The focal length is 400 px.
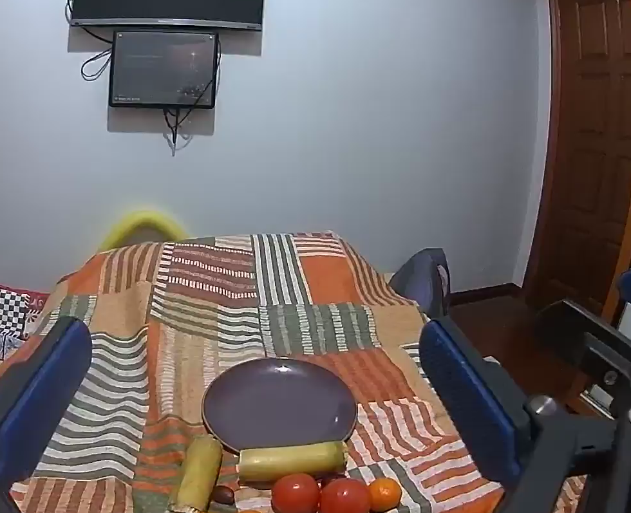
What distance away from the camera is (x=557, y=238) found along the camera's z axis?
77.27 inches

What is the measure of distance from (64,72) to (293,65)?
2.930 ft

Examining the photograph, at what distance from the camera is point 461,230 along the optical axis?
6.577ft

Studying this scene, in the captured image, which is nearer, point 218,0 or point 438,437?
point 438,437

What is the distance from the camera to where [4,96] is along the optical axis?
3.445ft

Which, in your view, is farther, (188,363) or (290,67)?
(290,67)

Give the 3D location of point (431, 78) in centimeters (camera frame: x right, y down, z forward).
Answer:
(56.3, -79.9, 164.9)

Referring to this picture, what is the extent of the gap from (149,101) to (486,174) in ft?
5.473

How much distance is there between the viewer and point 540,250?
209.2cm

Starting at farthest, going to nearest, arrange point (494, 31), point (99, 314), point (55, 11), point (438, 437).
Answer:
1. point (494, 31)
2. point (55, 11)
3. point (99, 314)
4. point (438, 437)

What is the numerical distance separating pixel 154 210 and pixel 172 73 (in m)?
0.530

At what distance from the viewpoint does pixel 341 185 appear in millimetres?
1666

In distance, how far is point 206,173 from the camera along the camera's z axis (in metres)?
1.447

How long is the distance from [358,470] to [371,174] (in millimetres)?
1453

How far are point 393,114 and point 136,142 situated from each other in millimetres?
1085

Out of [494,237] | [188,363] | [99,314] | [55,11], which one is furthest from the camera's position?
[494,237]

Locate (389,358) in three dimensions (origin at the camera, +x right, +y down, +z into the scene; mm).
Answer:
(120, 163, 614)

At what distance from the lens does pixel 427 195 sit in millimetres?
1848

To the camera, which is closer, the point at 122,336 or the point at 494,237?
the point at 122,336

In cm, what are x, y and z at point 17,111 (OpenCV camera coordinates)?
(-110.0, -52.0, 109.3)

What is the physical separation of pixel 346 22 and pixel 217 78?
1.946 feet

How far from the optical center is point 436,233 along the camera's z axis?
194.1 cm

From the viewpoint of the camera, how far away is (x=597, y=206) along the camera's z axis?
1685mm
